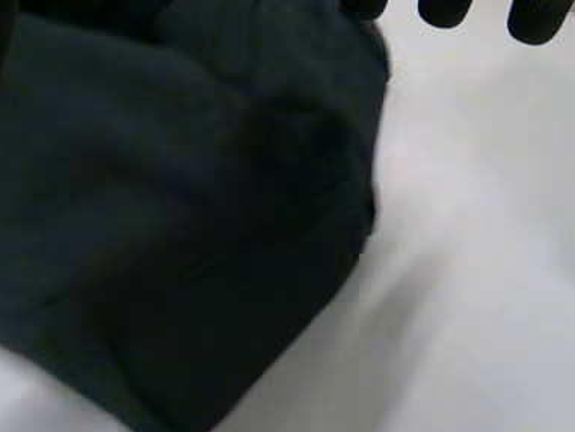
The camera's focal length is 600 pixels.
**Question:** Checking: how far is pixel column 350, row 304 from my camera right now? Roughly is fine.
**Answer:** 10 in.

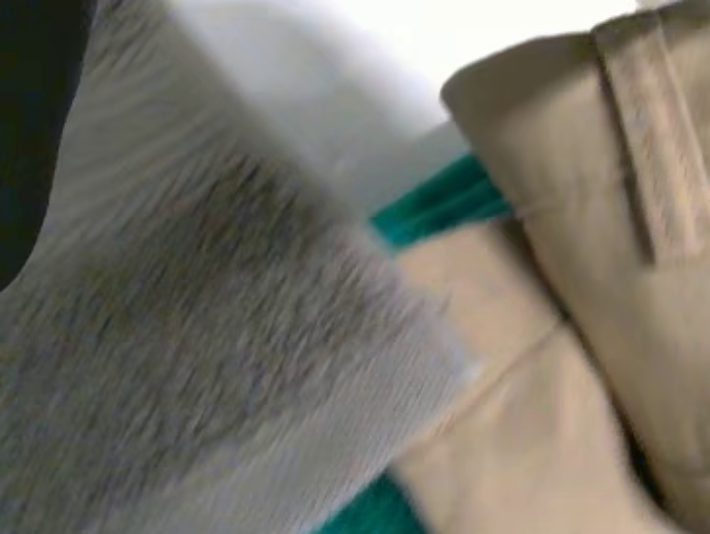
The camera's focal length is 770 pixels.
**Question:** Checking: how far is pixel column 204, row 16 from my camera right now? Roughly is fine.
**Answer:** 8 in.

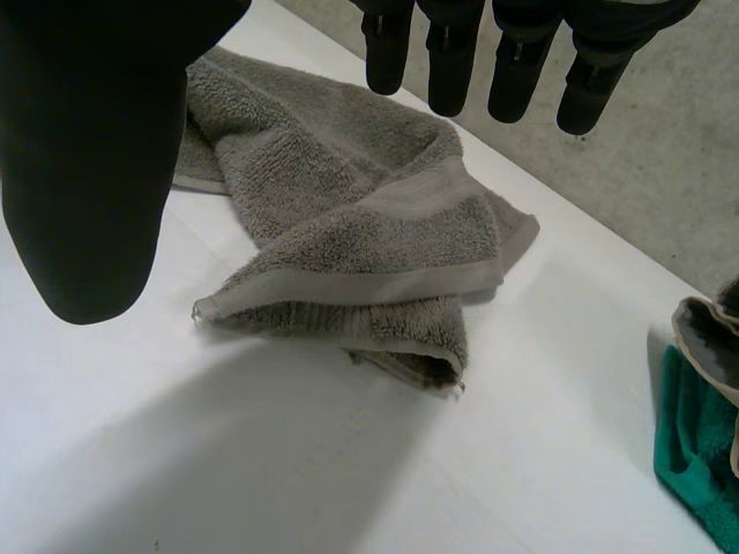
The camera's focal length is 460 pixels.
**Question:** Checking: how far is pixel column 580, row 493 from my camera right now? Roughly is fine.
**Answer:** 9 in.

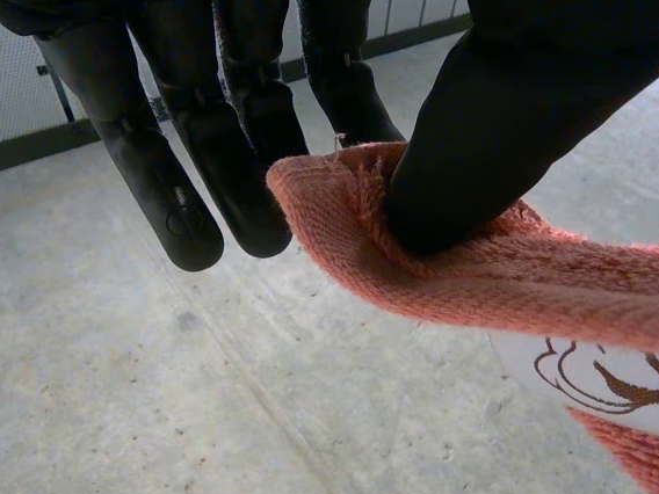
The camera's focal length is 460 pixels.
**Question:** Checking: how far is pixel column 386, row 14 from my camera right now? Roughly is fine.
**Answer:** 65 in.

